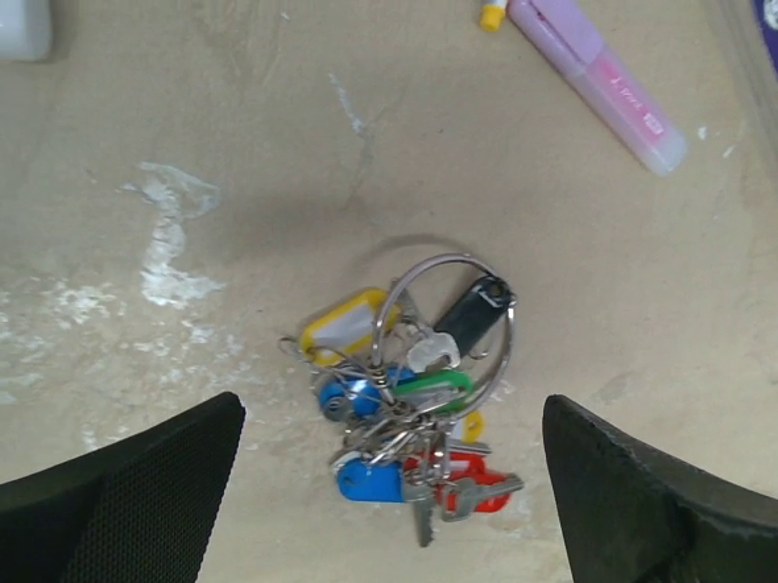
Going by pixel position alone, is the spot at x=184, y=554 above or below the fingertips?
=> The spot at x=184, y=554 appears below the fingertips in the image.
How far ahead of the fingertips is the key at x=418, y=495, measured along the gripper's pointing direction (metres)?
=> Close to 0.031 metres.
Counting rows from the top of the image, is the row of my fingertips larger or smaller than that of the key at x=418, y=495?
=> The row number is smaller for the fingertips.
